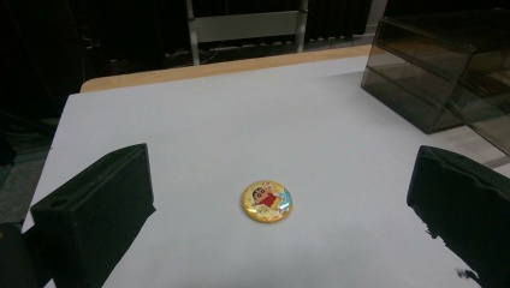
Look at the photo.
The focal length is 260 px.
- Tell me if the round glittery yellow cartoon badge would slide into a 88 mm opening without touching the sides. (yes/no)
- Yes.
